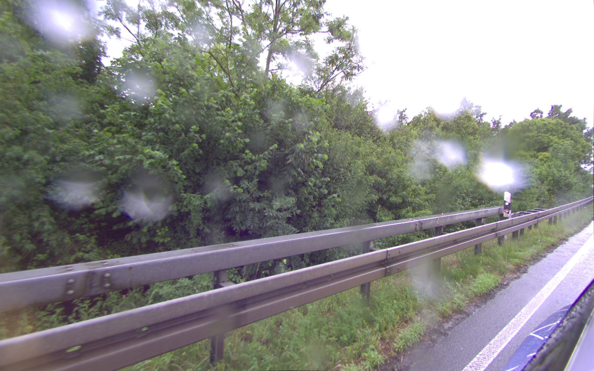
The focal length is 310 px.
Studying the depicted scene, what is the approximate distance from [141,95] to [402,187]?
577 cm

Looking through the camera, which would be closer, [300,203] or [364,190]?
[300,203]

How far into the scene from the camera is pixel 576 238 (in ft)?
28.1

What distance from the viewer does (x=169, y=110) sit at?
15.2ft

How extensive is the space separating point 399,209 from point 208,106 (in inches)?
177

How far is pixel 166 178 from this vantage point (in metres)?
4.10

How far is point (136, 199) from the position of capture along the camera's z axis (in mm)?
4060

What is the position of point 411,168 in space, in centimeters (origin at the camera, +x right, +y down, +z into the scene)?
(275, -30, 713)

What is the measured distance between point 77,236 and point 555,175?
84.0 ft

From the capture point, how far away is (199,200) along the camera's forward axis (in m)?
4.28

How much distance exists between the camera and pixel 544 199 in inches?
681

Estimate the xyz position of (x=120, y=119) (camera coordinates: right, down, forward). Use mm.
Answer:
(-3024, -1051, 5376)

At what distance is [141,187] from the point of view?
4.76m

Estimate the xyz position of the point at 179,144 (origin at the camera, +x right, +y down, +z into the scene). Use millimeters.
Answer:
(-1594, -500, 4306)

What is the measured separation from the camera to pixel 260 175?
5.54 meters

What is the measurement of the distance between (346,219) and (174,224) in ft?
10.8

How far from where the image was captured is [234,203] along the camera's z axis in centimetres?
466

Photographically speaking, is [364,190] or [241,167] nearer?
[241,167]

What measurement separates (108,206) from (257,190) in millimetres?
2124

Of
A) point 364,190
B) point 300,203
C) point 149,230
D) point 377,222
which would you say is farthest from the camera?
point 377,222

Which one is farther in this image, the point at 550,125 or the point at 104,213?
the point at 550,125

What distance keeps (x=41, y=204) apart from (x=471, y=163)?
43.7ft

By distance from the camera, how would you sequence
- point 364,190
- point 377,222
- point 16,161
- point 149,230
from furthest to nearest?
point 377,222, point 364,190, point 149,230, point 16,161
